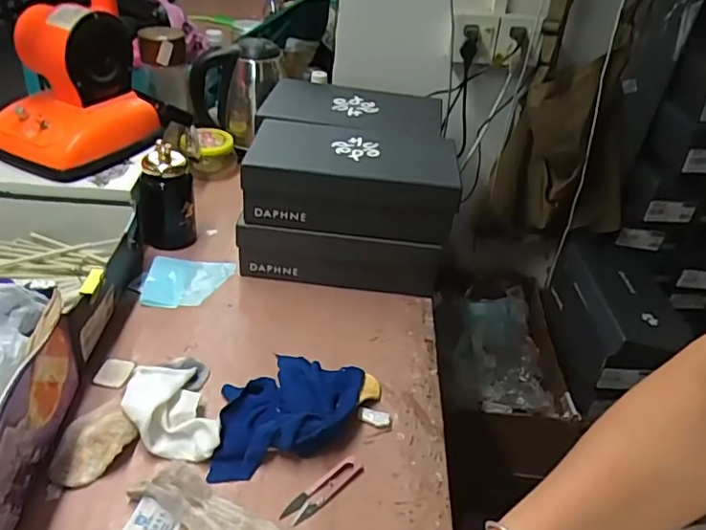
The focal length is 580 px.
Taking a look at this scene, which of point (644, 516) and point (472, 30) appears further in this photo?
point (472, 30)

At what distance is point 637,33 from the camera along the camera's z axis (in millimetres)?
1097

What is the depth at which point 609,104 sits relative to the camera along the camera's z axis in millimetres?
1120

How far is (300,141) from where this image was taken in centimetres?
82.7

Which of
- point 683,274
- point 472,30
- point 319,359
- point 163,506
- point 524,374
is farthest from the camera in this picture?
point 683,274

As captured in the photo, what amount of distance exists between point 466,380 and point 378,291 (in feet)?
1.297

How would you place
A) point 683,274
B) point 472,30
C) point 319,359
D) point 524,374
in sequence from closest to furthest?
1. point 319,359
2. point 472,30
3. point 524,374
4. point 683,274

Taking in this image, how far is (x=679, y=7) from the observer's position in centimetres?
106.2

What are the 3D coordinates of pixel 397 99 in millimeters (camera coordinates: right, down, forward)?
(79, -291, 1023)

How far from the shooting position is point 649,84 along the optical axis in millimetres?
1145

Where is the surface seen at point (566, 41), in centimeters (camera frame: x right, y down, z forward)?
(40.4, -42.2, 109.6)

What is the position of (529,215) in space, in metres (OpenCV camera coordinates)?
(0.383, -0.107, 1.258)

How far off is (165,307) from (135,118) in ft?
1.057

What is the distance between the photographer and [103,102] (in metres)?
0.885

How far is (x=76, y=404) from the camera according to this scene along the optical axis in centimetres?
67.0

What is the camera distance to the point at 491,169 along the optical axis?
1.220 metres

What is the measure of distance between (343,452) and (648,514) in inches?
13.93

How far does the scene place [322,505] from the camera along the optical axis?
59.8 cm

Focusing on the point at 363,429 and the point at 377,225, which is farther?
the point at 377,225

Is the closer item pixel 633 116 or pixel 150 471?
pixel 150 471

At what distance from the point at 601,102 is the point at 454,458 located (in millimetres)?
740

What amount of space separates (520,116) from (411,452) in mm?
749

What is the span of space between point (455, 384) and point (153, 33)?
851mm
